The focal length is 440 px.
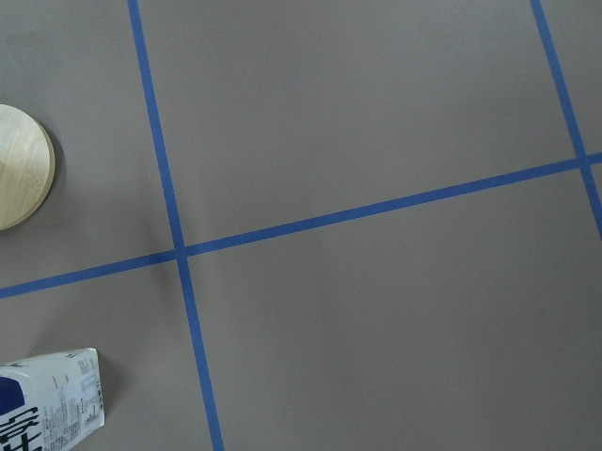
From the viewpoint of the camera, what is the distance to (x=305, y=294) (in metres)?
0.419

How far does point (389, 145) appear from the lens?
43.1cm

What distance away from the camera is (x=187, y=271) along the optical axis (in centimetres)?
42.5

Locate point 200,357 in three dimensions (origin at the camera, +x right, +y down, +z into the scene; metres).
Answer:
(-0.096, 0.123, 0.416)

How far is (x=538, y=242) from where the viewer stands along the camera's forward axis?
1.367ft

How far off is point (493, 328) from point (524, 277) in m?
0.057

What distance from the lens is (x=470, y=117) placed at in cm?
43.1

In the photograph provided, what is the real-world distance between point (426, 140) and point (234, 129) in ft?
0.624

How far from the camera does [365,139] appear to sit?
43.2 cm

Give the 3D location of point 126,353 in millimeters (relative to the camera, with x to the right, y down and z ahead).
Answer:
(-168, 121, 419)

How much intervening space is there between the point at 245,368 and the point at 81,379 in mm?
143

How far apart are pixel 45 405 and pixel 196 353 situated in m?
0.129

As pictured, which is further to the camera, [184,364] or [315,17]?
[315,17]

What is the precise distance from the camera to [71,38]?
0.453 metres

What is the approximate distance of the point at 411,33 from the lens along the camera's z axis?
1.448 feet

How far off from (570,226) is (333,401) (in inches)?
11.02

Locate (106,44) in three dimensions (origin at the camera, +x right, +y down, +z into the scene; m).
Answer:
(-0.201, -0.190, 0.451)

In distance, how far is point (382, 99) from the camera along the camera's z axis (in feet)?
1.429

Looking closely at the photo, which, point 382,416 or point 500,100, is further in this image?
point 500,100

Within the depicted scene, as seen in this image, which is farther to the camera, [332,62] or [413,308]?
[332,62]

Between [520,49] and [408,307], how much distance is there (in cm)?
28.1
